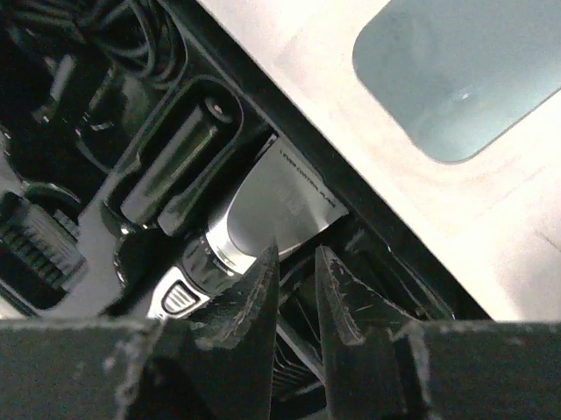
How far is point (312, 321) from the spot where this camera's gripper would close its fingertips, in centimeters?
3.2

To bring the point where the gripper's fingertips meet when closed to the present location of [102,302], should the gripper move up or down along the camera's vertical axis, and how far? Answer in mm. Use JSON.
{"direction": "down", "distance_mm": 29}

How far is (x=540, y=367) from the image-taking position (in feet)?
0.101

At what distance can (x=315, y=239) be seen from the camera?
0.140 meters

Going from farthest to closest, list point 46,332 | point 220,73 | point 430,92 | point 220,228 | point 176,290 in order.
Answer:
point 176,290 > point 220,228 > point 220,73 > point 430,92 > point 46,332

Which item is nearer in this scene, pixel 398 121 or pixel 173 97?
pixel 398 121

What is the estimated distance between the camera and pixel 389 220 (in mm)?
118

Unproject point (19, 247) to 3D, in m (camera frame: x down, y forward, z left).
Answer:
(0.019, 0.199, 0.134)

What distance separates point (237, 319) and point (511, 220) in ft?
0.254

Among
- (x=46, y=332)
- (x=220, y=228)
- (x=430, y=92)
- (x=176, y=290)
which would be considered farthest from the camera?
(x=176, y=290)

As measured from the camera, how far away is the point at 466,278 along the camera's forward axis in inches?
4.33

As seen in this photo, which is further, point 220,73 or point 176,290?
point 176,290

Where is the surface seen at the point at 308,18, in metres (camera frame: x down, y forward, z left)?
(-0.049, 0.096, -0.007)

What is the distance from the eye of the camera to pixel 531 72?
0.085 metres

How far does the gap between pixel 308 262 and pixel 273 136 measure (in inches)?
1.99

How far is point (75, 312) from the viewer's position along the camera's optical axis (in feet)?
0.683

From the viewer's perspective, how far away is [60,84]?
6.60 inches

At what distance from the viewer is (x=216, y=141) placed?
0.131 metres

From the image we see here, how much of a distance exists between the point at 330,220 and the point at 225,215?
4.0 centimetres

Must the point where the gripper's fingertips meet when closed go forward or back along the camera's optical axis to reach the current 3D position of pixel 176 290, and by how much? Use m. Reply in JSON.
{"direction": "forward", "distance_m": 0.024}

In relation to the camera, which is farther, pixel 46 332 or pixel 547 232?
pixel 547 232

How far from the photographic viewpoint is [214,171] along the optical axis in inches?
5.39

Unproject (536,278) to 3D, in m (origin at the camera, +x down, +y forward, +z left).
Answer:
(0.020, 0.104, -0.073)

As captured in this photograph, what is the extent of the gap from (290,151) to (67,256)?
0.442 ft

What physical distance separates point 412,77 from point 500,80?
21 millimetres

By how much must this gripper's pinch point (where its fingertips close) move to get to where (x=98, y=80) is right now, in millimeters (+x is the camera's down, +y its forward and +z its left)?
(-75, 21, 87)

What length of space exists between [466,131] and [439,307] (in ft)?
0.202
